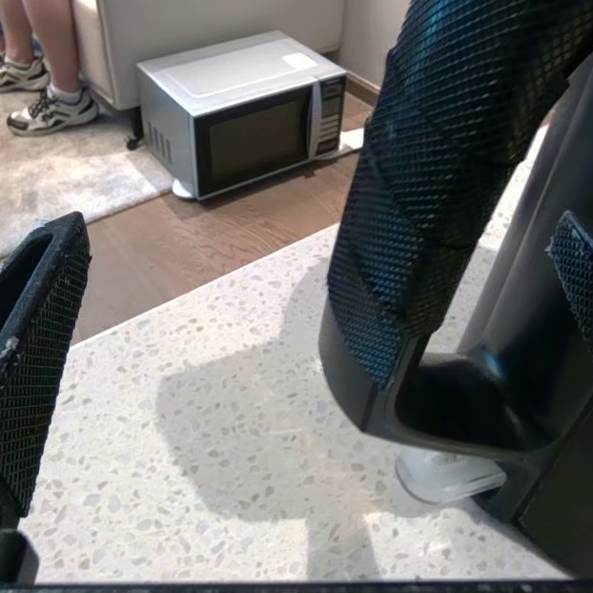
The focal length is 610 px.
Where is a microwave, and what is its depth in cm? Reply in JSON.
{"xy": [240, 95], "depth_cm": 151.3}
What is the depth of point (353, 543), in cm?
18.3
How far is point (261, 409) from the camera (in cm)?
21.8
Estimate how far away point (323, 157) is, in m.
1.752
